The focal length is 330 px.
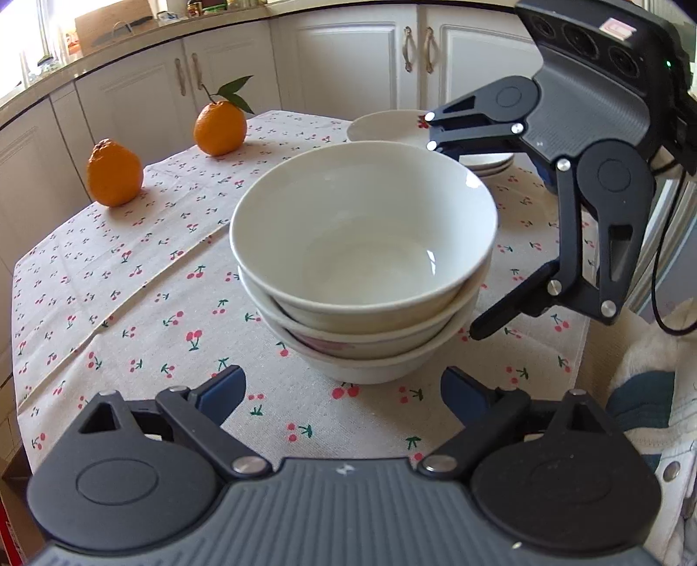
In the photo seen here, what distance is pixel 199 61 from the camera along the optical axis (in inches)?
31.97

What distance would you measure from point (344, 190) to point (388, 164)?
0.089 feet

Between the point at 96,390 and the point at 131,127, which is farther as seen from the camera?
the point at 131,127

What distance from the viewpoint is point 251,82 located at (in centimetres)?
101.8

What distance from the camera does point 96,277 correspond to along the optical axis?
25.2cm

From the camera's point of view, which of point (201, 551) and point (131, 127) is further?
point (131, 127)

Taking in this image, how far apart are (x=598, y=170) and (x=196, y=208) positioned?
35.0cm

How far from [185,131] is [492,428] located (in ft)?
3.946

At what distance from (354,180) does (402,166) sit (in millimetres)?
26

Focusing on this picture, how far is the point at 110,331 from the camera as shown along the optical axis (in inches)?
8.05

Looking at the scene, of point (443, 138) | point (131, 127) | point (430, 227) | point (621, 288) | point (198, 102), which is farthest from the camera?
point (198, 102)

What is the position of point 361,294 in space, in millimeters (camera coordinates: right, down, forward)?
(8, 1, 157)

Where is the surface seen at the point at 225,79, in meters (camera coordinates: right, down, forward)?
(-0.431, -0.770, 0.931)

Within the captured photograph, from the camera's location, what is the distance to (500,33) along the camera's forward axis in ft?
1.768

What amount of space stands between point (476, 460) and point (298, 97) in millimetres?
1337

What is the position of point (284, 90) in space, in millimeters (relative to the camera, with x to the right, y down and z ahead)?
(-246, -819, 1119)

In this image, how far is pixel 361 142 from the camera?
15.9cm

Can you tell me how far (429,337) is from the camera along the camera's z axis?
0.396 feet

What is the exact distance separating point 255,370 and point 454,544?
0.161 m

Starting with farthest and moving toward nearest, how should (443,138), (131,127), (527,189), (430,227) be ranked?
(131,127), (527,189), (443,138), (430,227)

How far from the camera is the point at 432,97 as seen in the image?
795 millimetres

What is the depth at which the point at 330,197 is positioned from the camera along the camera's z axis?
166 mm

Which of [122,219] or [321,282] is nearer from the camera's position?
[321,282]
